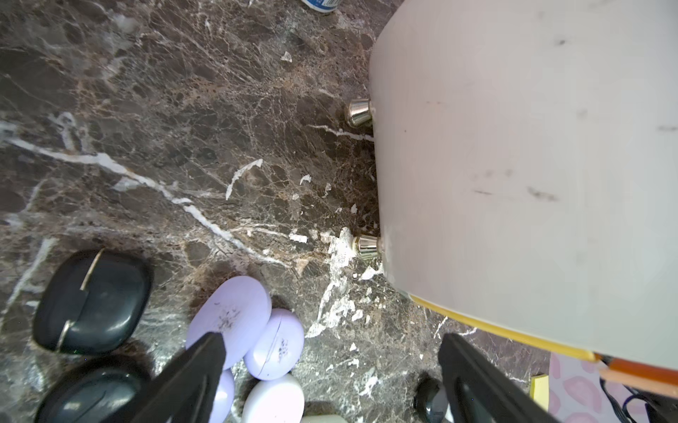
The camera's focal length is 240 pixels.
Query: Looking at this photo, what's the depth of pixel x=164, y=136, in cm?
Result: 16.4
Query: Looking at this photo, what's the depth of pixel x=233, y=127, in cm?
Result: 18.8
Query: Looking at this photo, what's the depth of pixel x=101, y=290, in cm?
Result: 13.4
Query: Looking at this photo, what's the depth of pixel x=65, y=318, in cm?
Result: 12.8
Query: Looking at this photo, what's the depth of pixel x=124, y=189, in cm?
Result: 15.3
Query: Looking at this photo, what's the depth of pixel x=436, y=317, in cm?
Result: 32.3
